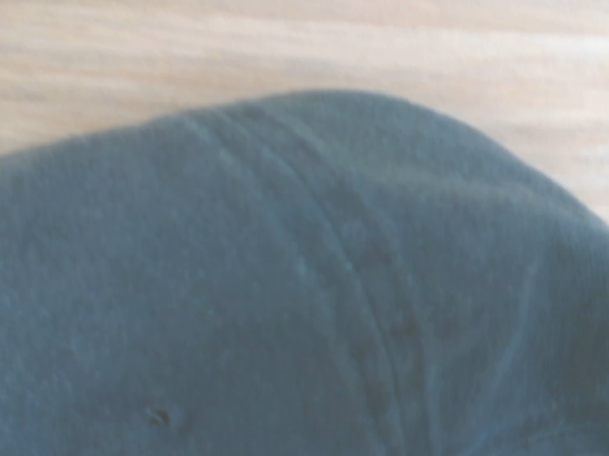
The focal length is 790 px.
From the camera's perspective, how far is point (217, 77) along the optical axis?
176mm

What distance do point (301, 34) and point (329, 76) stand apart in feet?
0.036

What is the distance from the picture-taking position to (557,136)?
7.37 inches

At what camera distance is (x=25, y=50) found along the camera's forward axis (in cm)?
16.9

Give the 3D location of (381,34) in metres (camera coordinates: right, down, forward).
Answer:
(0.017, -0.044, 0.181)

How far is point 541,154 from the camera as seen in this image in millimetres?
187

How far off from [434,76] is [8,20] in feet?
0.308

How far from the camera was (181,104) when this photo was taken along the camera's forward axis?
175 millimetres

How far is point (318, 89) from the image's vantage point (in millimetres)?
179

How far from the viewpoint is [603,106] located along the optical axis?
189mm

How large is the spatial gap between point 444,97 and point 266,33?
43 mm

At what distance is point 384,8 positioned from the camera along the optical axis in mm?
180

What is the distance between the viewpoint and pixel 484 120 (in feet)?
0.606

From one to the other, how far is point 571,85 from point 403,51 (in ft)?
0.133

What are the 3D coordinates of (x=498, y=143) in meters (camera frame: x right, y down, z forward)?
(0.044, -0.019, 0.182)

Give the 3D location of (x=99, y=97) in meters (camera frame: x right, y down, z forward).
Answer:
(-0.044, -0.028, 0.172)

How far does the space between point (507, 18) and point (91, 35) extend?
0.306 ft

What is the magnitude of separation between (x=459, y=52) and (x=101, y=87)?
81 mm
